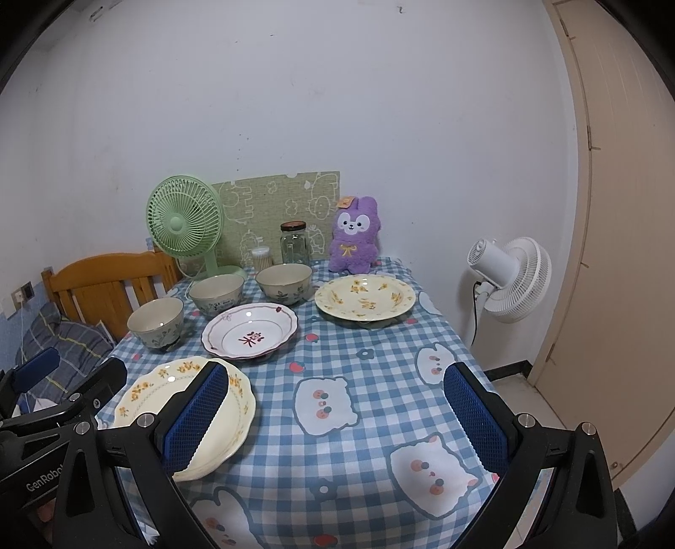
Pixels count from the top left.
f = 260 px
proximity winner pixel (262, 151) vs pixel (275, 484): pixel (275, 484)
nearer of pixel (510, 396) and pixel (394, 182): pixel (394, 182)
camera depth of pixel (395, 178): 725 mm
far object pixel (379, 467) vs pixel (288, 178): pixel (288, 178)
est. distance pixel (275, 484) to pixel (288, 178): 731 mm
Distance (pixel (394, 182), pixel (262, 151)): 406 mm
